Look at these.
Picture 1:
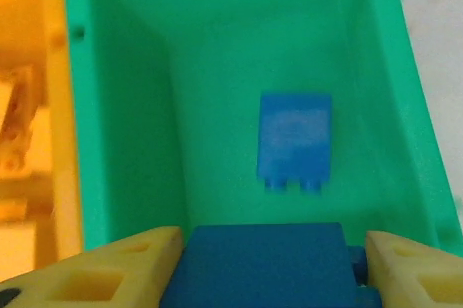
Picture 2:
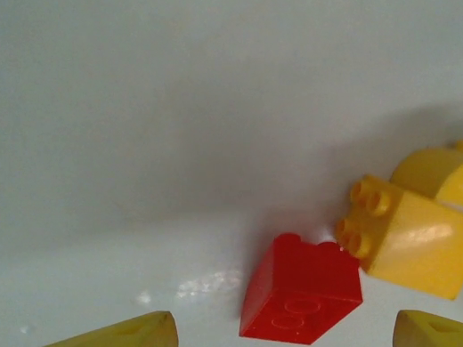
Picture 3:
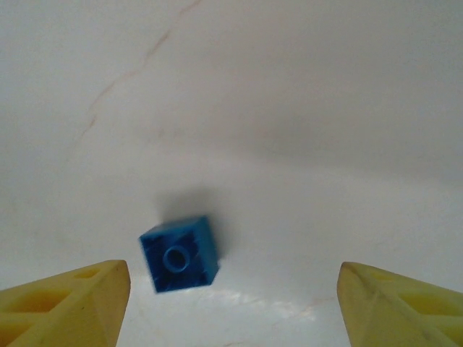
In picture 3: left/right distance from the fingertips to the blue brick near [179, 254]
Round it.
1 inch left

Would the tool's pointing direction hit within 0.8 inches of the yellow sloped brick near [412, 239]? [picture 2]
no

